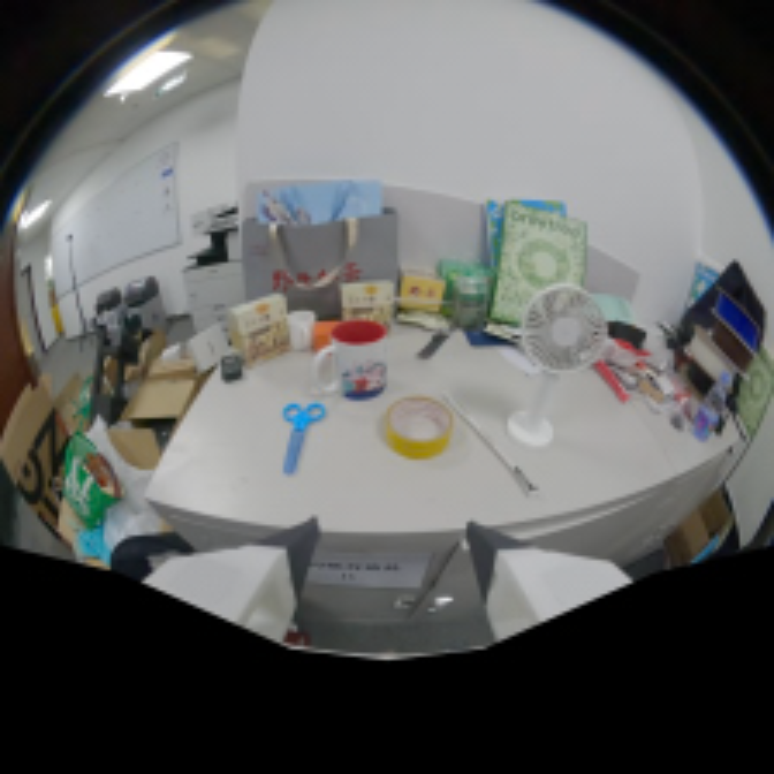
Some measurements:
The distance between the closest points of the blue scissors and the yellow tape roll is 92 mm.
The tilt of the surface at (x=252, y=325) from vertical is 0 deg.
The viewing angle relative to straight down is 53 deg.
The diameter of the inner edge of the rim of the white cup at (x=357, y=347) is 73 mm.
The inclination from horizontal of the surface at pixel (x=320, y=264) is 87 deg.
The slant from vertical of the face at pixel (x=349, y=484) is 90 deg.
